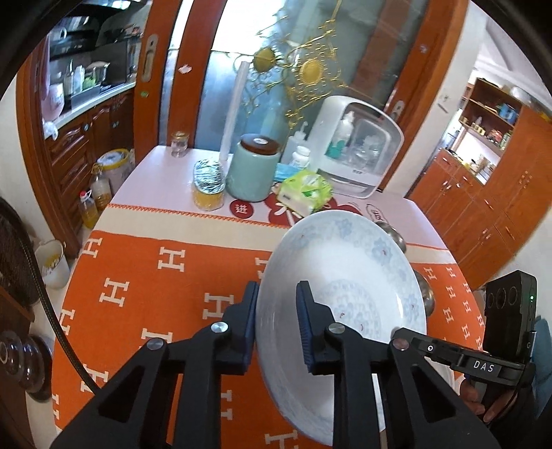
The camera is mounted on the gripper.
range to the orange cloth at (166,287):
29.2 cm
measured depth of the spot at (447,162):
161.3 cm
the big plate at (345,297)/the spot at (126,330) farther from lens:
The spot at (126,330)
